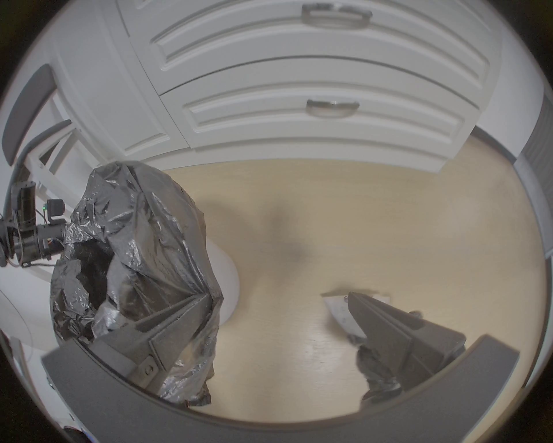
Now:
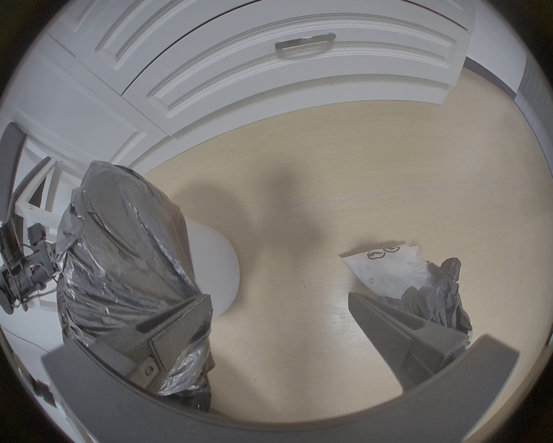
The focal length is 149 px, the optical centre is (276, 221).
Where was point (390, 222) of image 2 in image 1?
[368, 273]
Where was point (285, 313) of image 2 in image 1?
[264, 336]
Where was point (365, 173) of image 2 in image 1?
[355, 227]
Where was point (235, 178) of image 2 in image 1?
[242, 205]
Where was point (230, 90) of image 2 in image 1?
[257, 127]
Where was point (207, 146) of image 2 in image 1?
[222, 167]
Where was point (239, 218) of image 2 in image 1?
[239, 243]
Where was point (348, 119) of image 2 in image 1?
[350, 176]
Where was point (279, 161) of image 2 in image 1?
[284, 201]
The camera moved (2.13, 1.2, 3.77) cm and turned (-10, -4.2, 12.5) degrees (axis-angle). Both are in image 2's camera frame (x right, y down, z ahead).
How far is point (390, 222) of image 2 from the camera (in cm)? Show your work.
In image 1: (368, 273)
Lens distortion: too large to triangulate
Estimated depth ≈ 20.9 cm
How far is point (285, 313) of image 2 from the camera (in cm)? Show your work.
In image 1: (264, 336)
Lens distortion: too large to triangulate
Estimated depth ≈ 22.4 cm
